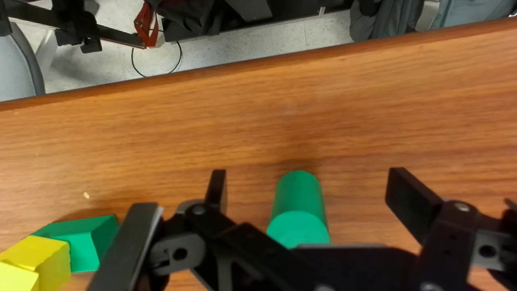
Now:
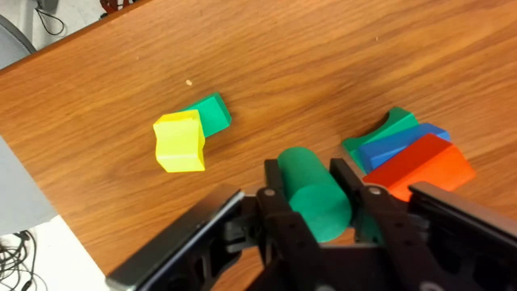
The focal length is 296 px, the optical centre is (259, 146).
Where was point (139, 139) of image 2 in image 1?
[22, 235]
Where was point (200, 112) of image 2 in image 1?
[71, 244]
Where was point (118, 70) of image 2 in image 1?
[15, 159]
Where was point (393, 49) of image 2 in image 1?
hidden
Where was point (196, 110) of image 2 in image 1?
[65, 242]
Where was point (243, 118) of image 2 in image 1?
hidden
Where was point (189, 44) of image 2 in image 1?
[94, 157]
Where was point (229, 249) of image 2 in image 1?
on the gripper
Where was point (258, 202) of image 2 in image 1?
on the gripper
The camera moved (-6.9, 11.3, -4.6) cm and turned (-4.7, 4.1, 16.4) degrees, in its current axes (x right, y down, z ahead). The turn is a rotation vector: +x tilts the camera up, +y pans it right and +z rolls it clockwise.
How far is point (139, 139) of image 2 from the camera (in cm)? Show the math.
Match in image 1: (22, 235)
Lens distortion: small
With the camera's turn undone = (22, 235) rotated by (4.7, -4.1, -16.4) degrees = (27, 281)
Parallax in y = 281 - 139 = 142 px
Pixels from centre = 281 - 146 = 135 px
Depth = (focal length · move down - pixels from centre · move ahead) / parallax = (296 · 11.3 - 135 · (-4.6)) / 142 = (3344.8 - (-621)) / 142 = 3965.8 / 142 = 27.9 cm
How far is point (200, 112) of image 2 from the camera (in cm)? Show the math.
Match in image 1: (71, 244)
Lens distortion: small
With the camera's turn undone = (71, 244) rotated by (4.7, -4.1, -16.4) degrees = (80, 274)
Parallax in y = 274 - 112 = 162 px
Pixels from centre = 274 - 146 = 128 px
Depth = (focal length · move down - pixels from centre · move ahead) / parallax = (296 · 11.3 - 128 · (-4.6)) / 162 = (3344.8 - (-588.8)) / 162 = 3933.6 / 162 = 24.3 cm
